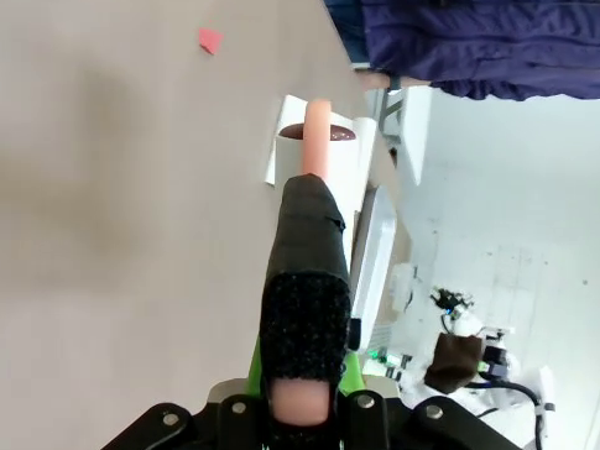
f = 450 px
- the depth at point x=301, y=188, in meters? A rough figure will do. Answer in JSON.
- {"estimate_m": 0.15}
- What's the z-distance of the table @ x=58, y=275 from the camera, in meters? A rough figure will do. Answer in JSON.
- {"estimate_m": 0.23}
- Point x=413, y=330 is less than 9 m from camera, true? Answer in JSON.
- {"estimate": true}
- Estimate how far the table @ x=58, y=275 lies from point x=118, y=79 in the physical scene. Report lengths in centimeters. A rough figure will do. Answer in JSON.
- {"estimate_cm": 12}
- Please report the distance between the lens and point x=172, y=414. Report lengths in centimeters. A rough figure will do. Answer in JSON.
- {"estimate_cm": 9}
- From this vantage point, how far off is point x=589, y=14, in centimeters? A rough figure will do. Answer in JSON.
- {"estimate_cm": 59}
